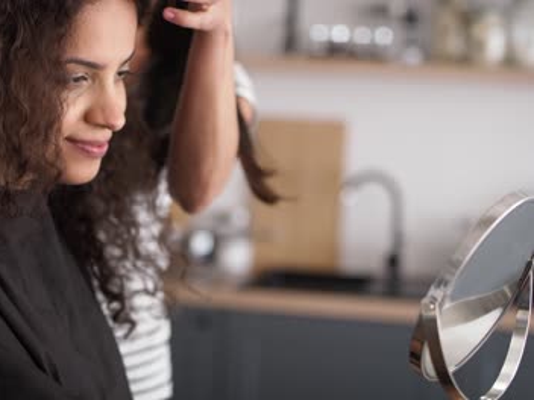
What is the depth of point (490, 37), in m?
3.246
